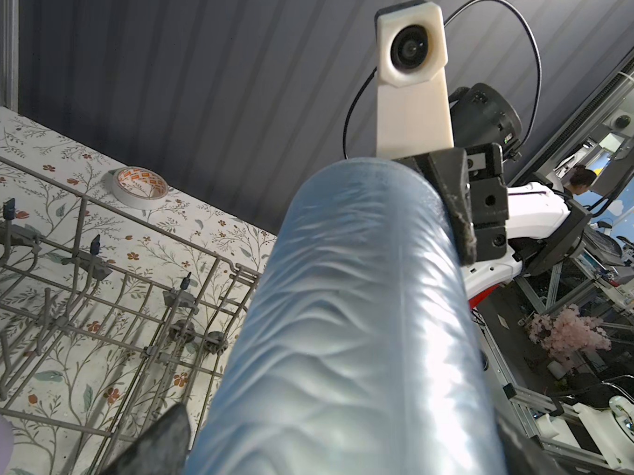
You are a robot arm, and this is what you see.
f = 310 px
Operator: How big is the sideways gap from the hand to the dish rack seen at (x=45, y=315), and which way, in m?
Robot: Maybe 0.311 meters to the left.
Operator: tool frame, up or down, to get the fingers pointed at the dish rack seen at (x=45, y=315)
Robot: Move down.
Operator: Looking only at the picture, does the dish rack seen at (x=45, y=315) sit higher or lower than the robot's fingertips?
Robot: In the picture, the dish rack seen at (x=45, y=315) appears higher than the robot's fingertips.
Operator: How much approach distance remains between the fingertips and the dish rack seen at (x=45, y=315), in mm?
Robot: That'd be 217 millimeters.
